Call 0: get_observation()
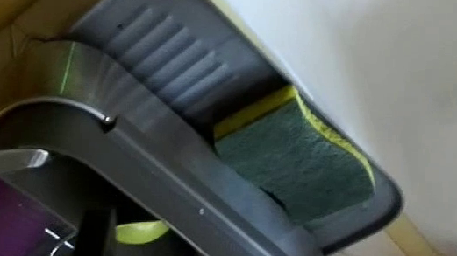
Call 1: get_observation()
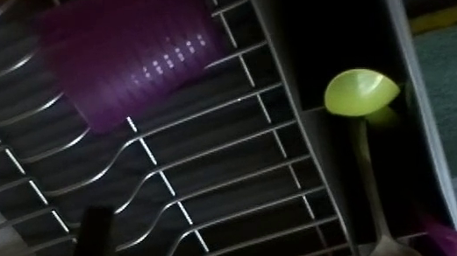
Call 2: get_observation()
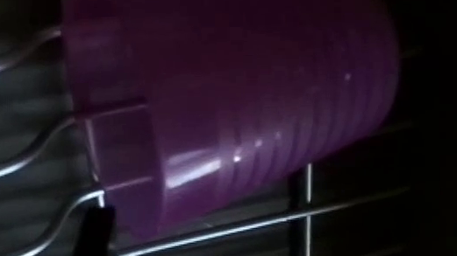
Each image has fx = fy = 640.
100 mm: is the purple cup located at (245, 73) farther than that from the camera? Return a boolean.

True

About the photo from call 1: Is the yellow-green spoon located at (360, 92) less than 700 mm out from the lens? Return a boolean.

True

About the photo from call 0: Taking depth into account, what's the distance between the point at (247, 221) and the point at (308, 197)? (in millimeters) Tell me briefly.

Straight line: 67 mm.

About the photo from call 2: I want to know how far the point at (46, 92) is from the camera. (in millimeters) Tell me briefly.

Looks like 218 mm.

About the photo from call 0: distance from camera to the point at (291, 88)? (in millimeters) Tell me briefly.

Looks like 447 mm.

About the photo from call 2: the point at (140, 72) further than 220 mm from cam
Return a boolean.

False

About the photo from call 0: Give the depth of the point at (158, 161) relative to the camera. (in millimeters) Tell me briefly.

Looks like 398 mm.

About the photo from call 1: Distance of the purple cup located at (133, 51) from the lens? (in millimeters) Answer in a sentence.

Its depth is about 331 mm.

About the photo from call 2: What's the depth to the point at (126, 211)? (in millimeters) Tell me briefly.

189 mm, roughly.

